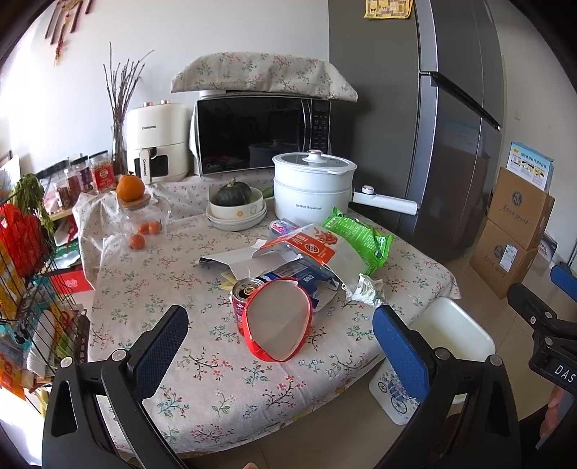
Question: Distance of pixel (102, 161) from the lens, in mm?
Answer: 550

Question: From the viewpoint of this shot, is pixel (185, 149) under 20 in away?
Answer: no

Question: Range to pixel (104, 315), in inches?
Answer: 12

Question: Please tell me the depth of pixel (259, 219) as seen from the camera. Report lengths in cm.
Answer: 58

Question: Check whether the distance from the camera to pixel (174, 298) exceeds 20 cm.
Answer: yes

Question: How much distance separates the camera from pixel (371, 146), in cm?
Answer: 72

